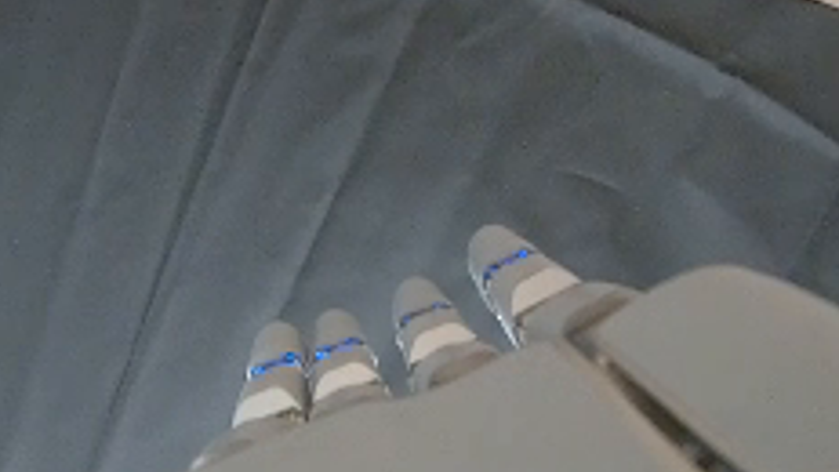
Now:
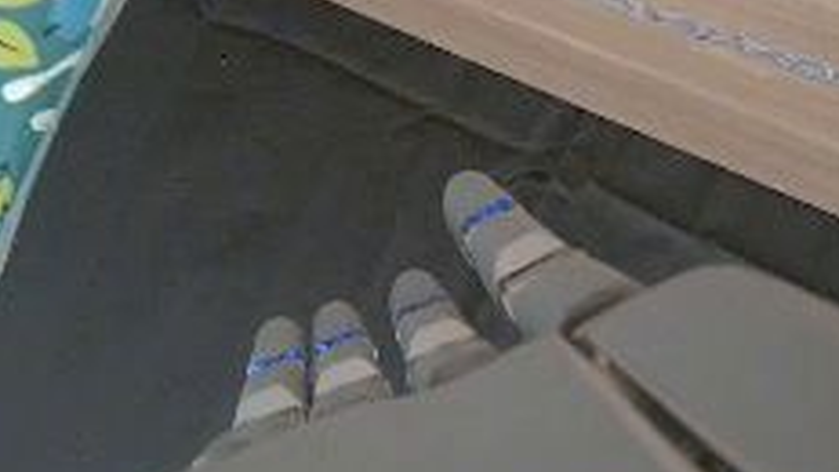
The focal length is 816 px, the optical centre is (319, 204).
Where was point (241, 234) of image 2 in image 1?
out of view
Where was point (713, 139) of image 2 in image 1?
out of view
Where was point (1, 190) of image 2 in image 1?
out of view
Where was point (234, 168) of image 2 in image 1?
out of view
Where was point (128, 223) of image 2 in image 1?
out of view
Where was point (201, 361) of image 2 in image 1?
out of view
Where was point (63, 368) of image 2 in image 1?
out of view
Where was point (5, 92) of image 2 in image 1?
out of view
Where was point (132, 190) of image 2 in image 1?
out of view
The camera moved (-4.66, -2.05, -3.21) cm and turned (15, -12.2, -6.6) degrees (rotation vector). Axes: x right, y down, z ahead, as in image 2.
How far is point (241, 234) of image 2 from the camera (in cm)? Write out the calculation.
In image 1: out of view, so can't triangulate
Estimated depth ≈ 76.8 cm
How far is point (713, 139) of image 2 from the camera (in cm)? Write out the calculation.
In image 1: out of view, so can't triangulate
Estimated depth ≈ 51.6 cm
